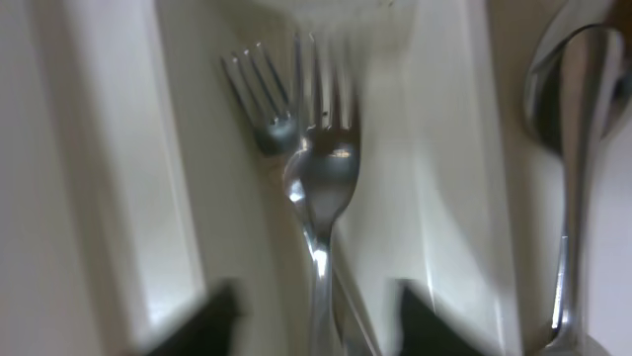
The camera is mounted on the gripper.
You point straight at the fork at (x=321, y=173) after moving 0 cm to the right and 1 cm up.
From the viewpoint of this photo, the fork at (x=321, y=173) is 15 cm away.
